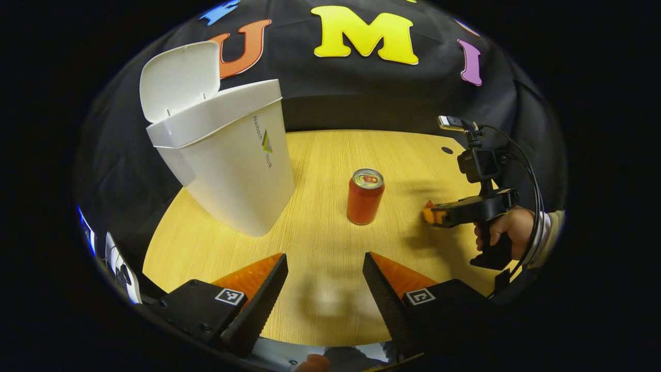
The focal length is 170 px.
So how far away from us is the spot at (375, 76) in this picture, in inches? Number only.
15.8
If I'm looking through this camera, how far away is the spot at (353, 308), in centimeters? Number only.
20.1
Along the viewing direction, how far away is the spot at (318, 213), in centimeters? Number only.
35.2
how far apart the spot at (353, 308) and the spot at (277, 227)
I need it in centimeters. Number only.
23.3
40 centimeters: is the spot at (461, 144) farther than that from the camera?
yes
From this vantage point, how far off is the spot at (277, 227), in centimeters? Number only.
32.5
